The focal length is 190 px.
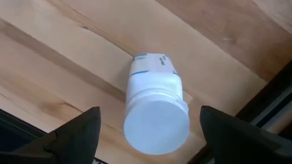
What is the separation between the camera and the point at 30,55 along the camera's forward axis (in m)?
0.170

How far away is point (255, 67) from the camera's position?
0.185 meters

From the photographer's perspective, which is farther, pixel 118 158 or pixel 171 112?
pixel 118 158

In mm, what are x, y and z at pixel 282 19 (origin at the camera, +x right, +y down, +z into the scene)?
(119, -55, 168)

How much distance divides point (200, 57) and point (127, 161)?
15.1 cm

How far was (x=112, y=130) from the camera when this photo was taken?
0.686ft

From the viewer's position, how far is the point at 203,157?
8.60 inches

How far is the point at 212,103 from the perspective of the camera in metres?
0.200

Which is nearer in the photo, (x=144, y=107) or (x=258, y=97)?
(x=144, y=107)

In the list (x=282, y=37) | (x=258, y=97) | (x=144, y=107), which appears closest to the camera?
(x=144, y=107)

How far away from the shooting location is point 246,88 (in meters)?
0.195

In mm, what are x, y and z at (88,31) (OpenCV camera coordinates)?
(-52, -46, 164)

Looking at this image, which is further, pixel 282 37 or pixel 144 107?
pixel 282 37

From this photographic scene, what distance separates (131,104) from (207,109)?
4.2 centimetres

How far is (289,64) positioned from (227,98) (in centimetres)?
6.4

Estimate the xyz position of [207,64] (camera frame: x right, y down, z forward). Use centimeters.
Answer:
(5.9, -1.7, 18.2)

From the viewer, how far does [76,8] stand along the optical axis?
0.155 metres

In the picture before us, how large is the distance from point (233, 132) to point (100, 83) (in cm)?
13.8

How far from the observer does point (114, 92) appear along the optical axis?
19.1 cm

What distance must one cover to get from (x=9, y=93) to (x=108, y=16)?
5.26 inches

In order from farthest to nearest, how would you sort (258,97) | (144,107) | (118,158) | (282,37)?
(118,158), (258,97), (282,37), (144,107)

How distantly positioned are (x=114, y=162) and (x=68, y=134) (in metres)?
0.181

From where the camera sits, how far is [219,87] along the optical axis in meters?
0.193
